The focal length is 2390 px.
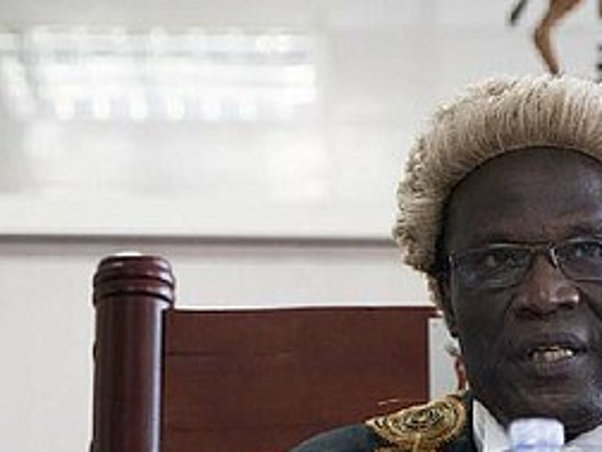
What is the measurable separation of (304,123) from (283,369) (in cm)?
210

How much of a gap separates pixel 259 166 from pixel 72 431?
640 millimetres

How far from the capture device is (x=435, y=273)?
2.49m

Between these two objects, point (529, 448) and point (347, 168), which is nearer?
point (529, 448)

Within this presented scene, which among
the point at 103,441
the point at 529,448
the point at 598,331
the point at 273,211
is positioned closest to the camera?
the point at 529,448

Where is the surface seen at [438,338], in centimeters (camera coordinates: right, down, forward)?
(16, 13, 274)

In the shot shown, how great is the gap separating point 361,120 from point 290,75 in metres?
0.17

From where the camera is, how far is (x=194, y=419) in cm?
270

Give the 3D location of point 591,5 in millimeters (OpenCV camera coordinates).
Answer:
(575, -436, 4719)

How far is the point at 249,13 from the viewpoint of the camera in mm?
4819

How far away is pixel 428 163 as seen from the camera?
2.46m

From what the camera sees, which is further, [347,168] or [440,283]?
[347,168]

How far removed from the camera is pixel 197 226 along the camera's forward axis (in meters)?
4.68

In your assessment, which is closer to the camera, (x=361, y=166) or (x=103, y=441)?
(x=103, y=441)

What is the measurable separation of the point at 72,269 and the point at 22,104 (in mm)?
348

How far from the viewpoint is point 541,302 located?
2.27 metres

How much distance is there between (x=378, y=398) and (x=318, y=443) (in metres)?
0.30

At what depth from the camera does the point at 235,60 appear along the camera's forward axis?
15.7 ft

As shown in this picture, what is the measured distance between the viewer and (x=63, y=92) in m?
4.80

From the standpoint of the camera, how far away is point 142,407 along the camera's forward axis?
269 cm

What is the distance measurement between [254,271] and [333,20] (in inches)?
21.2

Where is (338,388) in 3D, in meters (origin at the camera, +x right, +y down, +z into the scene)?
(0.04, 0.18, 2.71)

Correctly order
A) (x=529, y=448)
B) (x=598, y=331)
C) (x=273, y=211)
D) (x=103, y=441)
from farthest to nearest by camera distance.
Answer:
1. (x=273, y=211)
2. (x=103, y=441)
3. (x=598, y=331)
4. (x=529, y=448)
